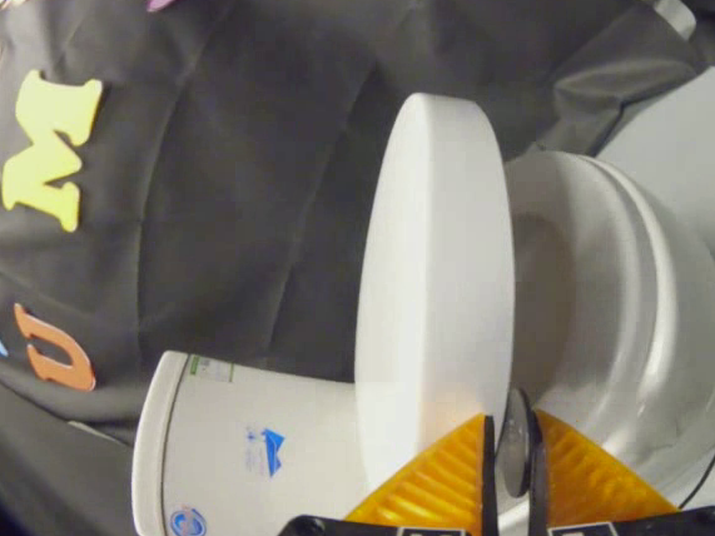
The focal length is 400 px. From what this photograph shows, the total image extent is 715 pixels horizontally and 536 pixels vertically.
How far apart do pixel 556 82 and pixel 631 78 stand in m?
0.191

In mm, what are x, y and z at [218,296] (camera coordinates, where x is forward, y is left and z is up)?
(1052, 389, -86)

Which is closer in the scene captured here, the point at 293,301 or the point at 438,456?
the point at 438,456

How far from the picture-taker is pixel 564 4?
0.618m

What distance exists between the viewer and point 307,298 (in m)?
1.127

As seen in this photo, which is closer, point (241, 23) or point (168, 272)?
point (241, 23)

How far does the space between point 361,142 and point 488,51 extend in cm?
38.3

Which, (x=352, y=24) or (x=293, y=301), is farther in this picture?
(x=293, y=301)

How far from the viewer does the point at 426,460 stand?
10.8 cm

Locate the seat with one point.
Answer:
(615, 302)

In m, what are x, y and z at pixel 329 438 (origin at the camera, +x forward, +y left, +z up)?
(0.521, 0.058, -0.268)

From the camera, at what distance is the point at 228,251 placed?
99.4 cm

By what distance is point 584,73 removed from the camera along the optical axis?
0.757 metres

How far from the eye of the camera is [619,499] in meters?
0.068

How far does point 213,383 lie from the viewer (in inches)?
21.66

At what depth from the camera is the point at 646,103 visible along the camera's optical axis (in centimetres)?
72.2

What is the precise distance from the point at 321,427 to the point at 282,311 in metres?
0.622

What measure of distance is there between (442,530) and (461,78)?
961mm
